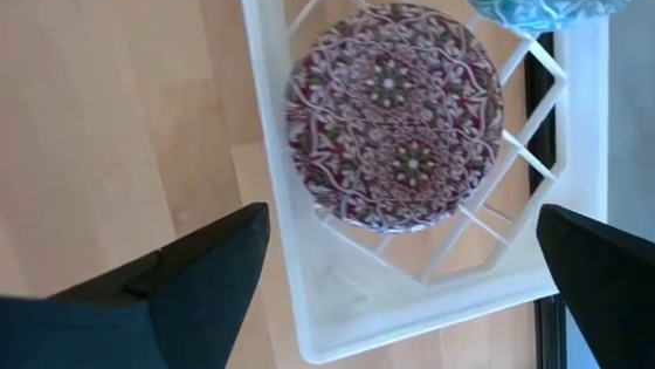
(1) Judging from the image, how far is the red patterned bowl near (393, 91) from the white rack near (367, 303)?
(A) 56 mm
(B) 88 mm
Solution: B
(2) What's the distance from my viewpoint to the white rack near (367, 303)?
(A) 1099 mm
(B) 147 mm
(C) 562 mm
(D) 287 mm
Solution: B
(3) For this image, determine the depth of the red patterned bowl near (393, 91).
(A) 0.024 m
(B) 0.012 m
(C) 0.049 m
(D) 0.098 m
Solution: D
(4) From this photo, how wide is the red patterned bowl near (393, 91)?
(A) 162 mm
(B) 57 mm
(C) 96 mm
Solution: B
